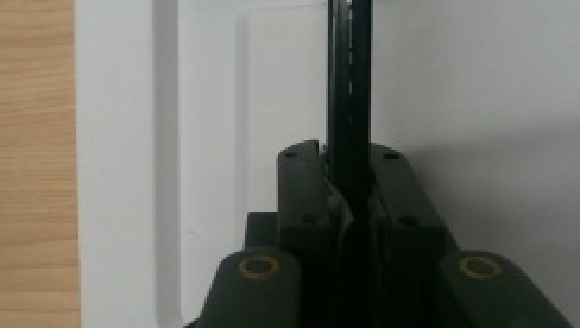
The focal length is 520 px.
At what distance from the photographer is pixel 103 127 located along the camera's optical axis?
0.163 metres

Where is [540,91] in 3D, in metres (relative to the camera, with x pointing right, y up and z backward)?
(0.064, 0.018, -0.130)

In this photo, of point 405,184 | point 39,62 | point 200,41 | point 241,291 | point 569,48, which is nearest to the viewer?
point 241,291

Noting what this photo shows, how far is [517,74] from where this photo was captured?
132mm

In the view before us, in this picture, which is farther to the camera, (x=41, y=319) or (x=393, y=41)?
(x=41, y=319)

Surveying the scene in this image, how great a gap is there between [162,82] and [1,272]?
0.147 m

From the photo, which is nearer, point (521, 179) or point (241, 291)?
point (241, 291)

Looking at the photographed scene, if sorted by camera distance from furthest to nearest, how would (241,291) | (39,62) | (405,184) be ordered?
(39,62) > (405,184) > (241,291)

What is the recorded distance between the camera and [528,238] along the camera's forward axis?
0.139 metres

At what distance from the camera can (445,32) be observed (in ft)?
0.453

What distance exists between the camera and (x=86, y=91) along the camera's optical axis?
0.164m

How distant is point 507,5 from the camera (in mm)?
131

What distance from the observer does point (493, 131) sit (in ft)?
0.449

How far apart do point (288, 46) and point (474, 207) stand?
68 millimetres

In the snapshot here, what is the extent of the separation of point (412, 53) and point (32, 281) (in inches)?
7.50

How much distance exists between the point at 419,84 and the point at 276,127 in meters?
0.041

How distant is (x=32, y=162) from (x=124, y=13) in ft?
0.329

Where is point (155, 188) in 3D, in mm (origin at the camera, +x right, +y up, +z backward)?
(-40, -7, -155)

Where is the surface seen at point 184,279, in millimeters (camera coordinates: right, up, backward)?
(-32, -35, -160)

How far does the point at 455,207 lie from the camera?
0.145 m

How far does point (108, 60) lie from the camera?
15.9 centimetres

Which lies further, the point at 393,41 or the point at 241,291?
the point at 393,41

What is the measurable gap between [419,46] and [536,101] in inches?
1.32
